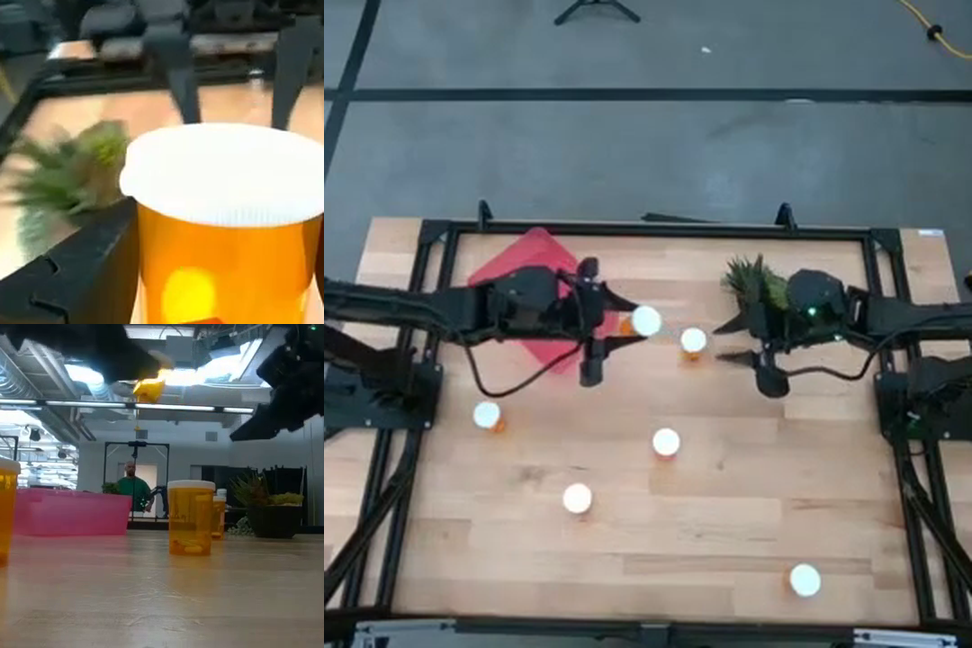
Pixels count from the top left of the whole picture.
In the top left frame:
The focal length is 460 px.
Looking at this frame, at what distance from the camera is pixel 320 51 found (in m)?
0.251

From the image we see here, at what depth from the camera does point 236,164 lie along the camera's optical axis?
9.8 cm

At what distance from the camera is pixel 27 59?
2.635 m

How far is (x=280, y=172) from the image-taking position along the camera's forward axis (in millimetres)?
94

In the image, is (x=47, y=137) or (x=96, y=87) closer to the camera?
(x=47, y=137)

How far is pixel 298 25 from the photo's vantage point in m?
0.255

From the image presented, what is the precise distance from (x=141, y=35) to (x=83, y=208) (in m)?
0.164

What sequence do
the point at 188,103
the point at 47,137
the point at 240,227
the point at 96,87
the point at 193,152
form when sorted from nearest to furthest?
the point at 240,227
the point at 193,152
the point at 188,103
the point at 47,137
the point at 96,87

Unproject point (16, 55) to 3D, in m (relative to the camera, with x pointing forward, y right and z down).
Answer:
(2.692, -0.849, -0.625)

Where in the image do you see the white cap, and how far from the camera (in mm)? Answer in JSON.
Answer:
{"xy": [228, 171], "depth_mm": 95}

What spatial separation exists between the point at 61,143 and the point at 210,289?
0.313m

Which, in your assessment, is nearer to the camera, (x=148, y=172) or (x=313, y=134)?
(x=148, y=172)

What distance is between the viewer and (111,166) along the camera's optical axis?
0.394 m

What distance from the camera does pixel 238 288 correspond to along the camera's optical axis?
0.086 m

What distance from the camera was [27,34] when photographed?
271.0 cm

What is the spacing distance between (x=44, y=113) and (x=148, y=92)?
0.145 metres

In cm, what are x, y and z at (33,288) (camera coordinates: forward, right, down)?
(6.7, -1.8, 1.8)

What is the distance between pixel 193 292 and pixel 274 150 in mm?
35
